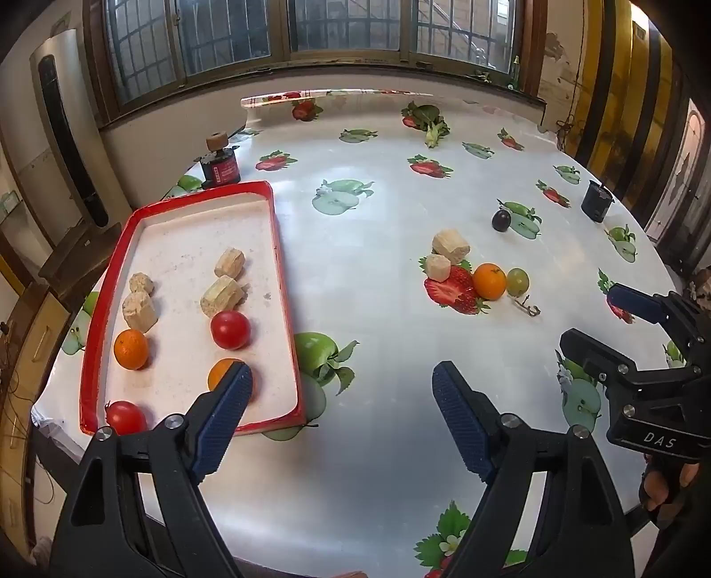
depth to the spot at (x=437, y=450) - 16 cm
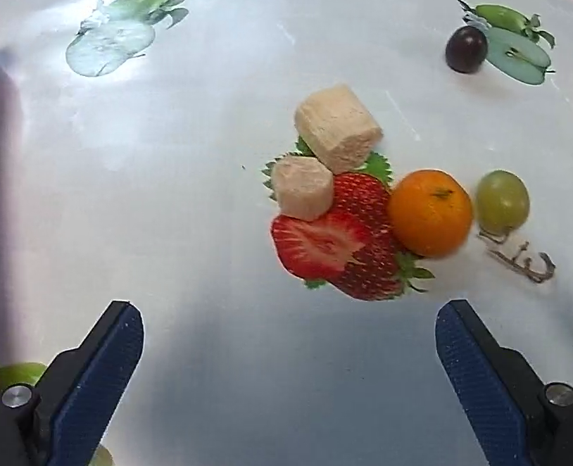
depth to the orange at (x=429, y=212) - 16 cm
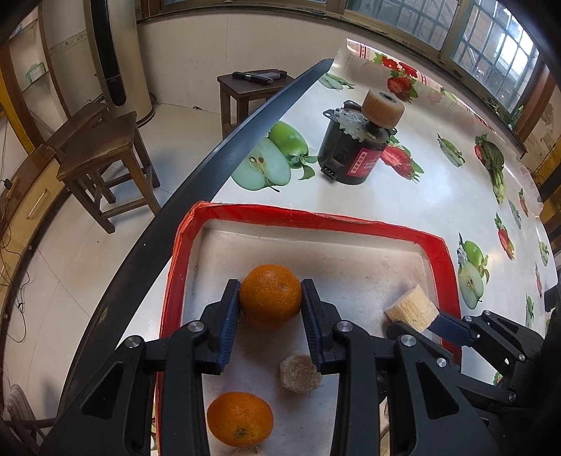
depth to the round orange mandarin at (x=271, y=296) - 10 cm
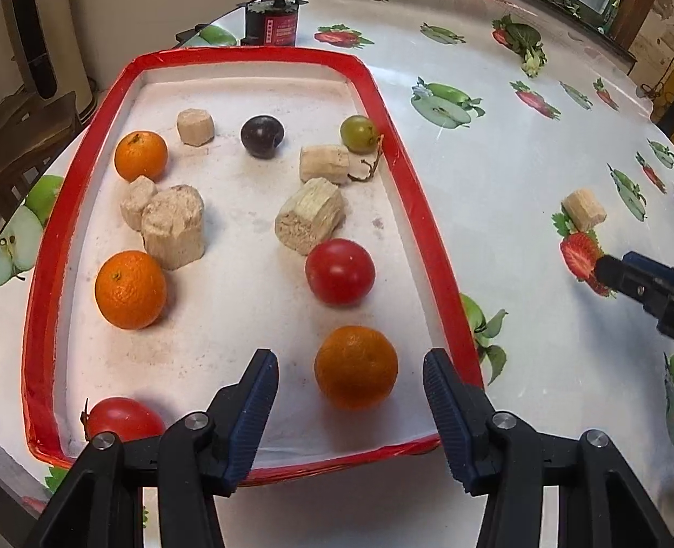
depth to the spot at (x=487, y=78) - 35 cm
